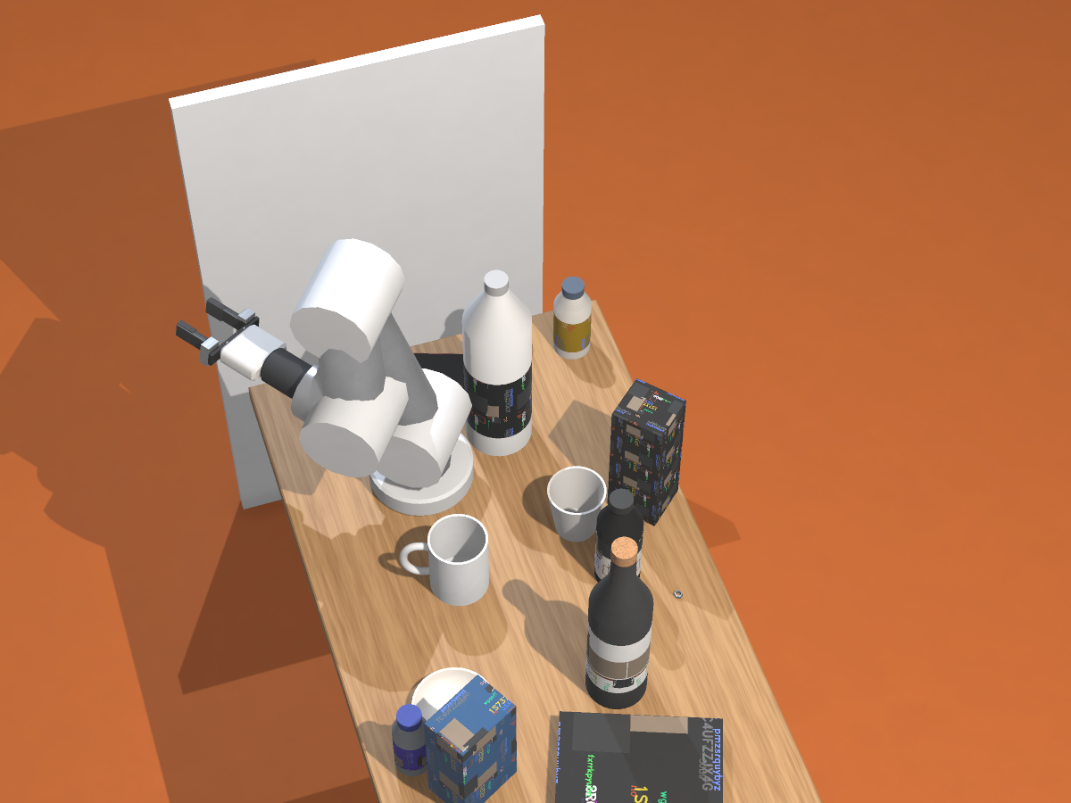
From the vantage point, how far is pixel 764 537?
12.100 feet

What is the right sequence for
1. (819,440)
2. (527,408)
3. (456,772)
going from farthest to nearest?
(819,440)
(527,408)
(456,772)

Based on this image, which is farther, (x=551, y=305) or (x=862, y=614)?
(x=551, y=305)

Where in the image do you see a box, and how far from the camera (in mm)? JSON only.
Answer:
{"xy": [647, 448], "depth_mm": 2787}

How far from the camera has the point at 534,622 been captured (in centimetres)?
282.1

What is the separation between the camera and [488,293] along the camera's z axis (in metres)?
2.759

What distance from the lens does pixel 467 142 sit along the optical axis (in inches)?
126.15

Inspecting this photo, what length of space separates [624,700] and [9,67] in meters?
2.213

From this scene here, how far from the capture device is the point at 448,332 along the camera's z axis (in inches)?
138.91

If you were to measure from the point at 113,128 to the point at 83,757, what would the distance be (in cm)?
133.6

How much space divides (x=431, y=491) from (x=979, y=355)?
1.381m

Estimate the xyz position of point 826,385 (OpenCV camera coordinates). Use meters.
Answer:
(0.504, -0.027, 3.879)

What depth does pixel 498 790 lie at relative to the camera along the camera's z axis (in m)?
2.680

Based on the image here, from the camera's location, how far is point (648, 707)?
9.014 ft

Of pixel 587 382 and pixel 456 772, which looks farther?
pixel 587 382

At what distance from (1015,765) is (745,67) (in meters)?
1.547

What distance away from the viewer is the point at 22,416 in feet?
12.581

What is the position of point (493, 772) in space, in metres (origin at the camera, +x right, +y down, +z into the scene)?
(-0.049, 0.436, 2.635)
